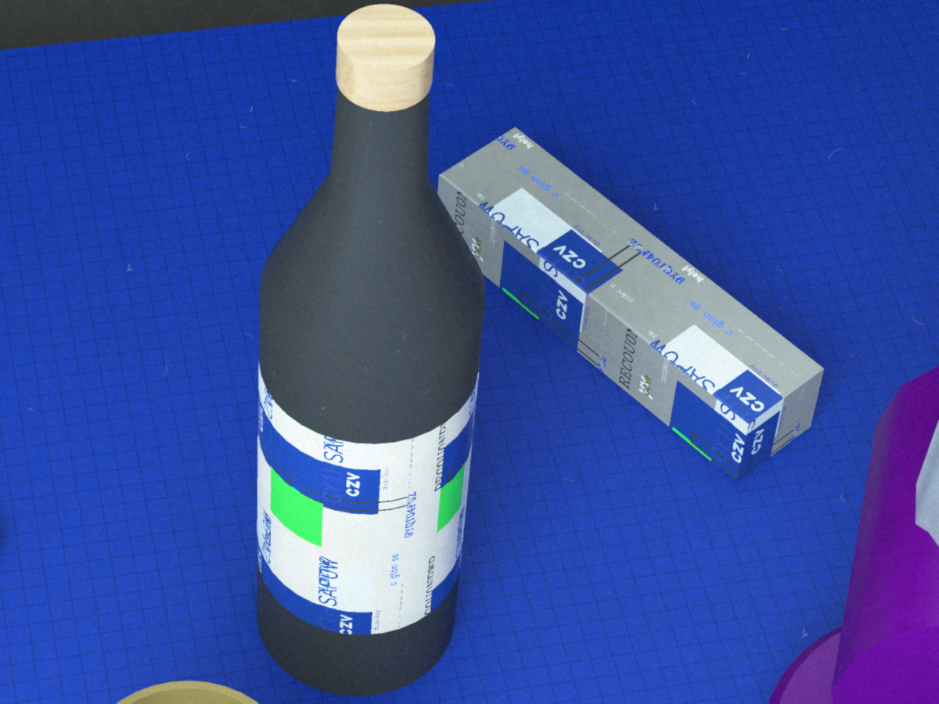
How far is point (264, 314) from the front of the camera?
38.68 inches

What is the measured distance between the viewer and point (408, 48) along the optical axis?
90.1 centimetres

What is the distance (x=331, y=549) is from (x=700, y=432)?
0.206 metres

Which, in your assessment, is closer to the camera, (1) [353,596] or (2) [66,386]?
(1) [353,596]

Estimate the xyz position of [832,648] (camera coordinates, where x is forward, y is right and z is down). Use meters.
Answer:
(1.090, 0.134, 0.110)

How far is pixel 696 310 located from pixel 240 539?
20.7 centimetres

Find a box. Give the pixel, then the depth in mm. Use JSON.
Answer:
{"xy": [631, 304], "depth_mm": 1193}

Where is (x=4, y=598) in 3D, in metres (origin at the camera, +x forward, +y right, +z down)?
(1.126, -0.178, 0.094)

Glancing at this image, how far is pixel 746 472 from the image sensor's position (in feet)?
3.890

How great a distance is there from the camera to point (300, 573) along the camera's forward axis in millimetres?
1059

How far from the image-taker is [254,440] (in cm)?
118.4

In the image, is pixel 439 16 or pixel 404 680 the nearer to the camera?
pixel 404 680

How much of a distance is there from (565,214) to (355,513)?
245mm

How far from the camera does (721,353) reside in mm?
1179

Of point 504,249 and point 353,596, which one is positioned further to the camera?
point 504,249

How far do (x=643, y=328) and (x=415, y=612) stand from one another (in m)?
0.175

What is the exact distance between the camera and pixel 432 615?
42.81 inches

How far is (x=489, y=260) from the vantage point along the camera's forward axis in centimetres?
124.0
